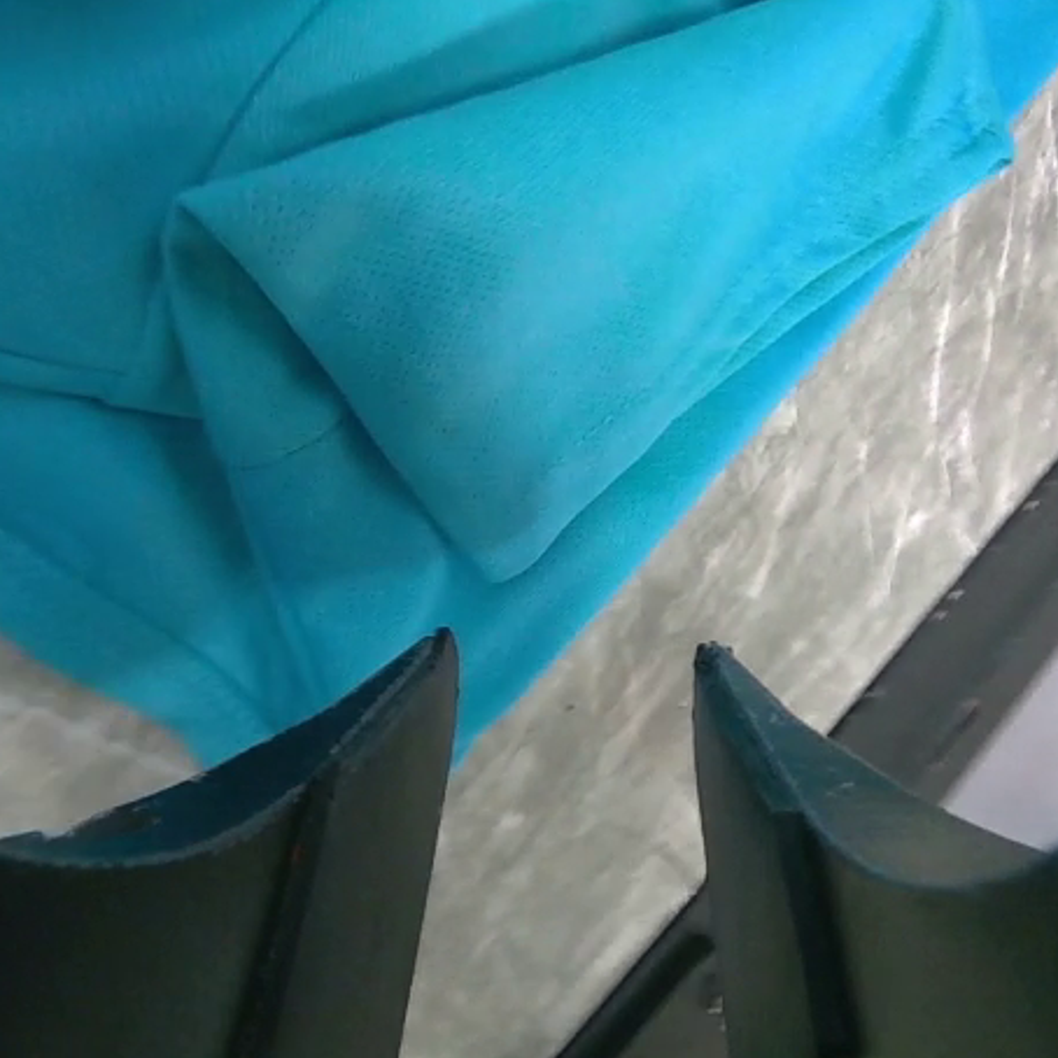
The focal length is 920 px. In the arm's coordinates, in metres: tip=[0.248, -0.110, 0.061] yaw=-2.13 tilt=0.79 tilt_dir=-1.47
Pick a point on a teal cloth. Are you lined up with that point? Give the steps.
Teal cloth: at (320, 325)
Where the gripper would land if lowered vertically: (452, 574)
Offset right in the image: about -0.026 m
Offset up in the image: about 0.052 m
Image right, in the arm's axes = (cos(yaw), sin(yaw)) = (cos(-2.13), sin(-2.13)) = (-0.531, -0.848)
Image up, in the arm's axes = (-sin(yaw), cos(yaw)) = (0.848, -0.531)
Move = offset right * image right + offset up * image up = -0.026 * (-0.531, -0.848) + 0.052 * (0.848, -0.531) = (0.058, -0.006) m
Goal = tip + move = (0.248, -0.110) + (0.058, -0.006) = (0.306, -0.116) m
Distance to move = sqrt(0.058^2 + (-0.006)^2) = 0.058 m
Lined up (within 0.02 m)? 0.058 >= 0.02, so no
